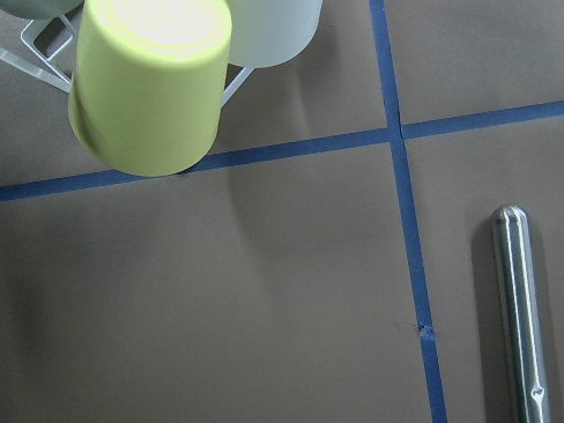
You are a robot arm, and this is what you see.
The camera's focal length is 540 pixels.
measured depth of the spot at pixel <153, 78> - 21.7 centimetres
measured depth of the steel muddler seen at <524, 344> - 33.0 centimetres
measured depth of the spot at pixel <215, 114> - 26.4 centimetres
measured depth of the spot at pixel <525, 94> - 35.1 centimetres
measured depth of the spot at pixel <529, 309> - 33.0 centimetres
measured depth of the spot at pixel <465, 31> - 35.5 centimetres
